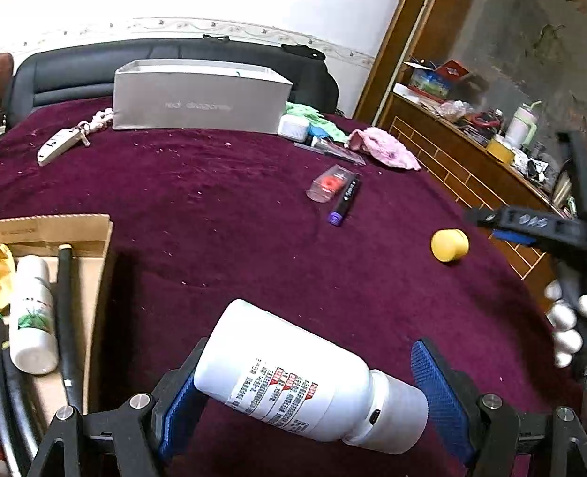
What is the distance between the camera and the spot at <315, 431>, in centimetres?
8.2 cm.
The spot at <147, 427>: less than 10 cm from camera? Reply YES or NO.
YES.
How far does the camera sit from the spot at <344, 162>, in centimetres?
47.5 cm.
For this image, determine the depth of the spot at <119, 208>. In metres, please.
0.249 m.
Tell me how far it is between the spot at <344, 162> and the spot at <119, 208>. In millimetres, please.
357 mm.
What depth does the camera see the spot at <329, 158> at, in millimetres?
469 mm.
